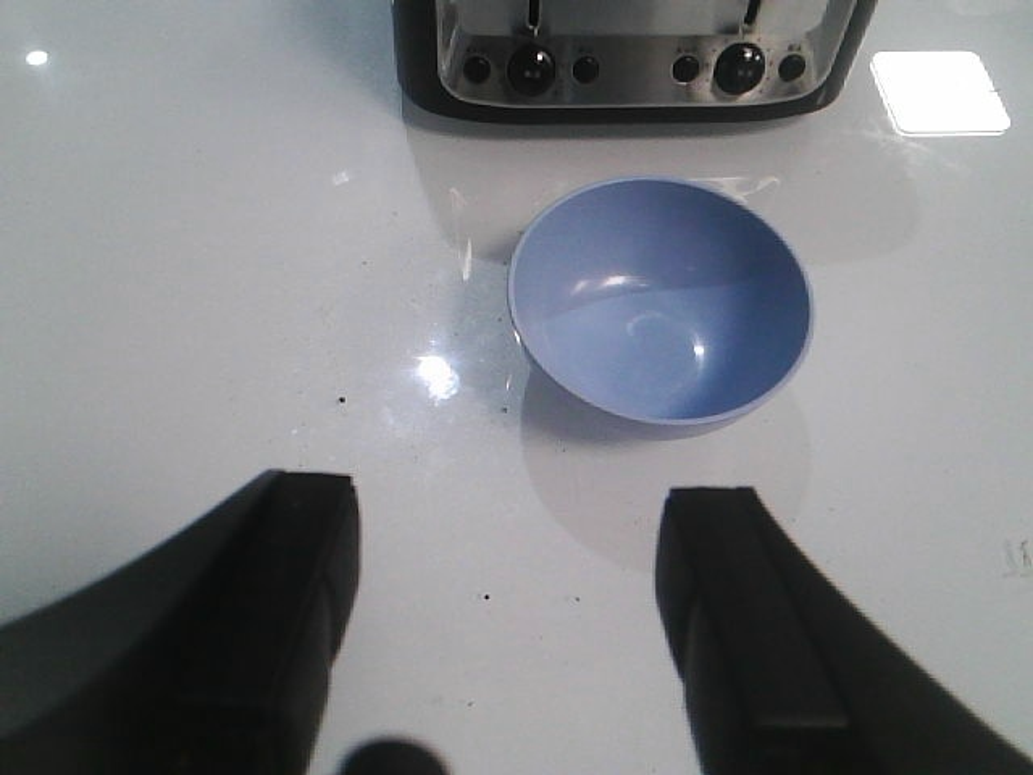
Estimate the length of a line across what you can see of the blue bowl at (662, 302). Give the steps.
Actual span ≈ 13.3 cm
Edge pixels: (509, 301), (809, 301)
Apparent span = 809 - 509 = 300 px
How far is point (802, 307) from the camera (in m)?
0.351
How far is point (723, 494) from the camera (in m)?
0.112
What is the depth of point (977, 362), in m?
0.398
